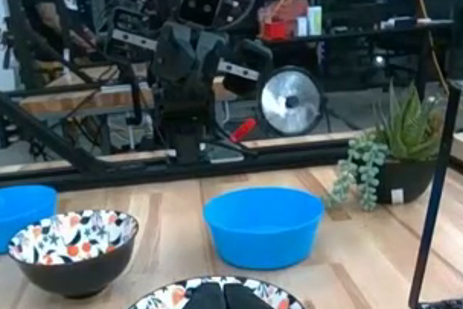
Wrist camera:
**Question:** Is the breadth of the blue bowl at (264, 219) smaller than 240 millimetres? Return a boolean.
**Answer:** True

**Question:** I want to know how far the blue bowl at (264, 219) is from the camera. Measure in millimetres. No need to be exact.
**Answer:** 532

